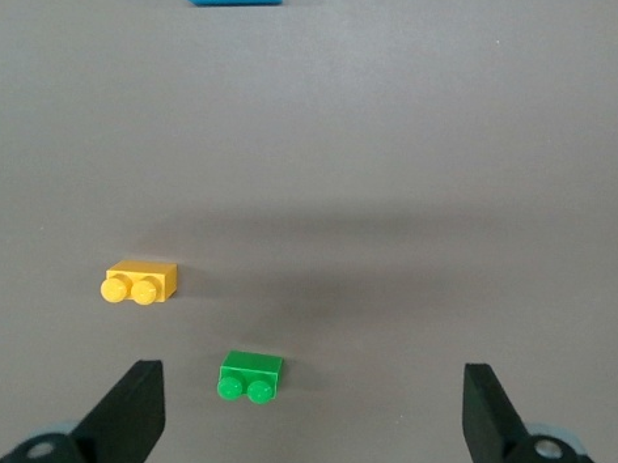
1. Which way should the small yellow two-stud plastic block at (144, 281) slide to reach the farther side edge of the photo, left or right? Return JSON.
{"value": "right"}
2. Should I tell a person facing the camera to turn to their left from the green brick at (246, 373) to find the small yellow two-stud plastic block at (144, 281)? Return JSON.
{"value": "no"}
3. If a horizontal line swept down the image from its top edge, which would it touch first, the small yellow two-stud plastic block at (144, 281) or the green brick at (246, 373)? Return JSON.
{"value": "the small yellow two-stud plastic block"}
